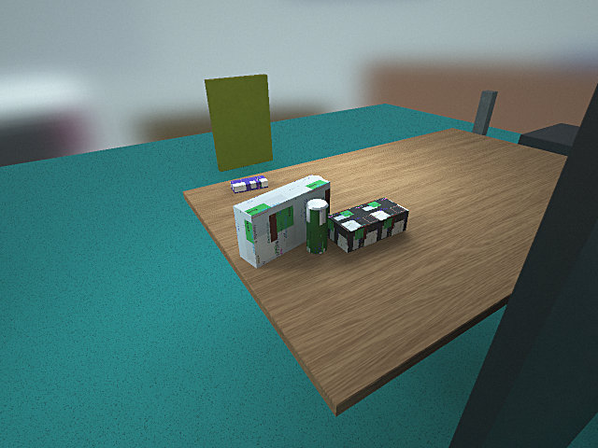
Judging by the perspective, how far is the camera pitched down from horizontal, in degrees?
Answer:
31°.
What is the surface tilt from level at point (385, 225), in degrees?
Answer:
90°.
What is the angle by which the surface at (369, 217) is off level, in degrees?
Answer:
0°.
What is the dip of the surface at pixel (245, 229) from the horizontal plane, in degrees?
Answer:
90°.
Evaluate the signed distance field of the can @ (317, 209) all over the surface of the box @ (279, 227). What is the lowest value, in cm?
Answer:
1.9 cm.
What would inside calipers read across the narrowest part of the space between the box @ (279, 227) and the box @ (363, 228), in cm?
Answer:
1.9 cm.
